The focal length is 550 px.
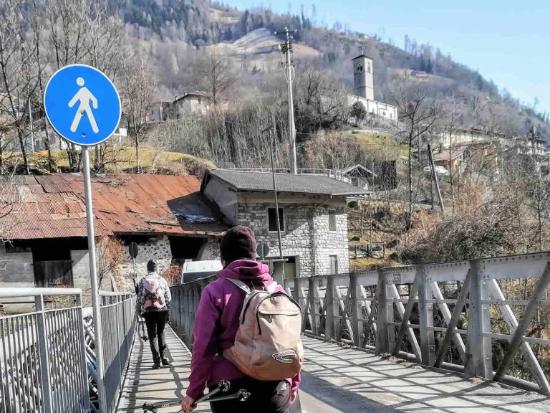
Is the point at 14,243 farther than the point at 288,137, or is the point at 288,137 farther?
the point at 288,137

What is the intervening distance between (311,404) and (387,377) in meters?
1.57

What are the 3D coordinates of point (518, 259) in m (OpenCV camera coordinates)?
(2.61, 0.57, 5.93)

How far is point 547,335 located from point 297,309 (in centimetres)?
1189

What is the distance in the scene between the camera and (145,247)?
29.7 meters

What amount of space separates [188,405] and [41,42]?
44.1m

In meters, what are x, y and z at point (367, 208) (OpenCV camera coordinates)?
(8.52, 0.17, 51.01)

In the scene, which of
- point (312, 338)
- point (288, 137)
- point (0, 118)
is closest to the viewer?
point (312, 338)

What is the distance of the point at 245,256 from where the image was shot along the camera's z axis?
3.17m

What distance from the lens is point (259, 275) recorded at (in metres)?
3.06

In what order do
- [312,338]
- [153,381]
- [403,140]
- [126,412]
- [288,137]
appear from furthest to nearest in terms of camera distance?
[403,140] → [288,137] → [312,338] → [153,381] → [126,412]

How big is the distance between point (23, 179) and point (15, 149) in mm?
12630

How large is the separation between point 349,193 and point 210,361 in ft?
110

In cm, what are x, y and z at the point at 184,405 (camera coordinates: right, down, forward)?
(-48, 105, 289)

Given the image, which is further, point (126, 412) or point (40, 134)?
point (40, 134)

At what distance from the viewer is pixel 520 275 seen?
19.4ft

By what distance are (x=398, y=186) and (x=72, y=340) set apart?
59.4 metres

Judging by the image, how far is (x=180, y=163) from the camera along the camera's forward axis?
5078 cm

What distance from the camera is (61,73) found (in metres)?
4.50

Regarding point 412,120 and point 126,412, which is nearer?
point 126,412

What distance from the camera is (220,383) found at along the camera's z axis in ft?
9.18

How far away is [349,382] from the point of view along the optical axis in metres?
6.97

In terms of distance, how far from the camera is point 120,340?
7425 millimetres
